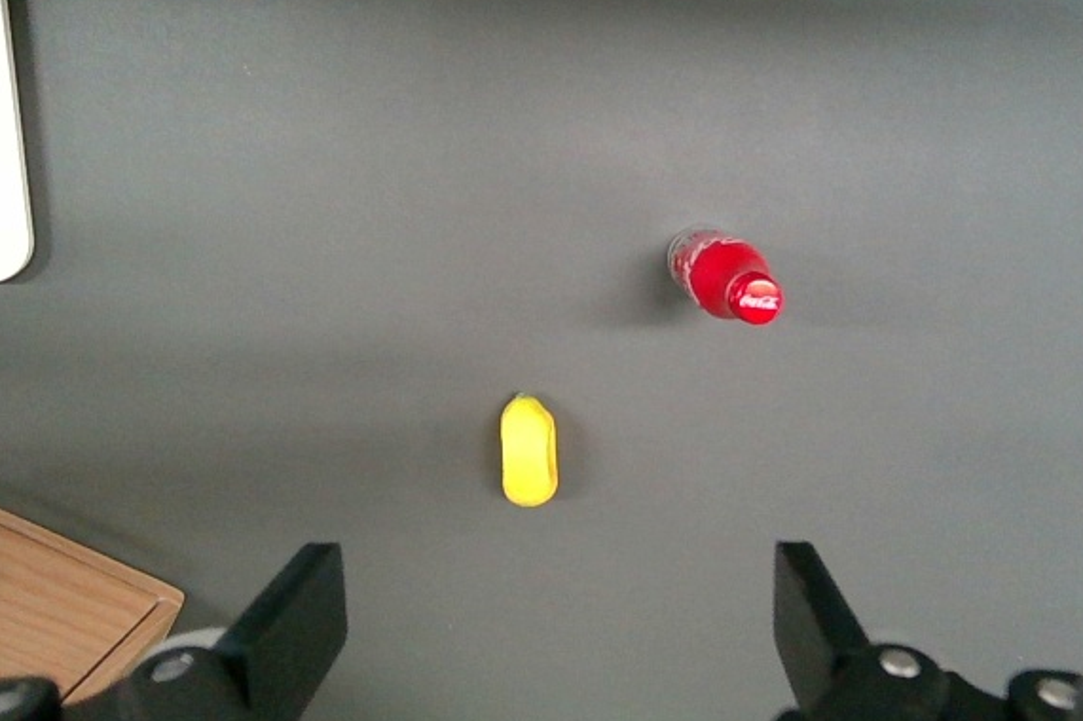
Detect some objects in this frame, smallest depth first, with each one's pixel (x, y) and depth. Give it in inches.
1. red soda bottle: [721, 272], 18.3 in
2. yellow oblong object: [528, 429], 22.4 in

